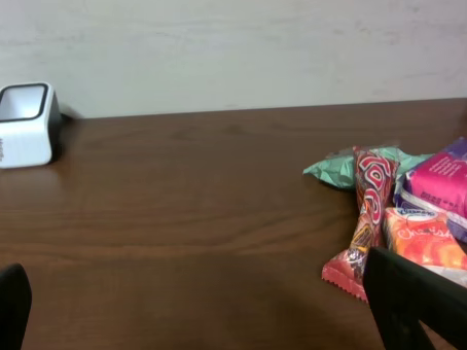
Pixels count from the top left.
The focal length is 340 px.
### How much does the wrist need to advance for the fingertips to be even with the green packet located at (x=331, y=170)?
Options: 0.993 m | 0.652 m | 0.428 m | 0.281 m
0.281 m

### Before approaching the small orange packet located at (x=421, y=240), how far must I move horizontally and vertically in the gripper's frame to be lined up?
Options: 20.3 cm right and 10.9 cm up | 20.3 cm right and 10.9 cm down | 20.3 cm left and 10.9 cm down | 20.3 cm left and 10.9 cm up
20.3 cm right and 10.9 cm down

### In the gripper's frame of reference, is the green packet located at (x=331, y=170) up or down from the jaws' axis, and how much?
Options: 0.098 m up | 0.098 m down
0.098 m down

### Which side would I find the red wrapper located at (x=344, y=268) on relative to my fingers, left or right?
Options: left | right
right

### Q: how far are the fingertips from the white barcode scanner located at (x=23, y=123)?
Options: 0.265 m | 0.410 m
0.410 m

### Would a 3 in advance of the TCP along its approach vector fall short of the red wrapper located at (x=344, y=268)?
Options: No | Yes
Yes

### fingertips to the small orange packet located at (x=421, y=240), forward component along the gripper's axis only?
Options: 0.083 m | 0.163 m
0.163 m

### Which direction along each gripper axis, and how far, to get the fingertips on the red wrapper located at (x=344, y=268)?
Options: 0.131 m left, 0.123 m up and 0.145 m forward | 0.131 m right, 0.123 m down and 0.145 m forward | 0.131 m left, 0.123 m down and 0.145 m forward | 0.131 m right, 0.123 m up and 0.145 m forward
0.131 m right, 0.123 m down and 0.145 m forward

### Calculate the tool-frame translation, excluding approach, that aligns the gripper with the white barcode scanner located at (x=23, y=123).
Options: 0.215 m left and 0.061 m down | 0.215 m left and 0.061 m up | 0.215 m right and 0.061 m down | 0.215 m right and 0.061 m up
0.215 m left and 0.061 m down

